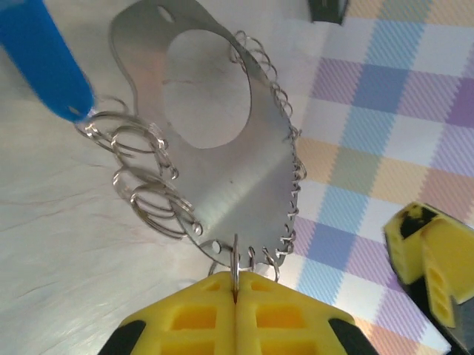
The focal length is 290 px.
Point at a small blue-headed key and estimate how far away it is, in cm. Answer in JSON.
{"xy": [32, 40], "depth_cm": 9.1}
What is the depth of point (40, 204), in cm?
11.6
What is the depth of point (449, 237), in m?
0.155
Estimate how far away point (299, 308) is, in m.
0.068
